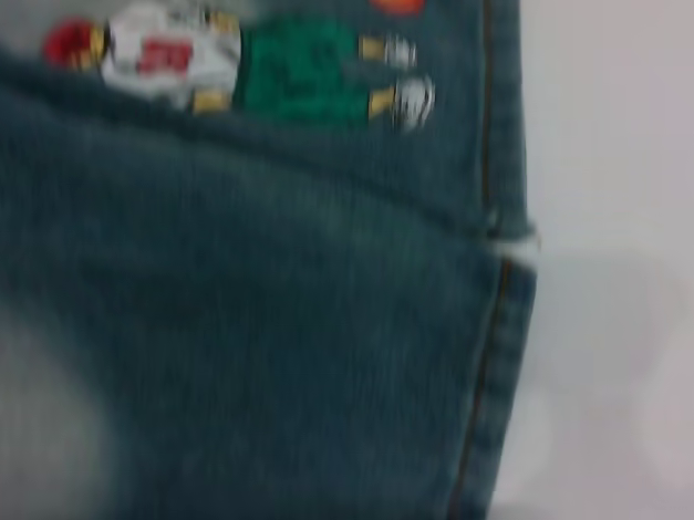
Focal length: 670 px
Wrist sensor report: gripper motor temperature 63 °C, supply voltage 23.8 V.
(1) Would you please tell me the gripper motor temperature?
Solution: 63 °C
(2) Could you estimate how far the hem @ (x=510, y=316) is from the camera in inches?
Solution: 10 inches
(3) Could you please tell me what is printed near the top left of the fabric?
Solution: A cartoon-like figure
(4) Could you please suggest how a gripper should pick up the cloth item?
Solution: Pinch a folded edge and lift slowly
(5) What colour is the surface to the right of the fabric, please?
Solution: The surface on the right is whitish.
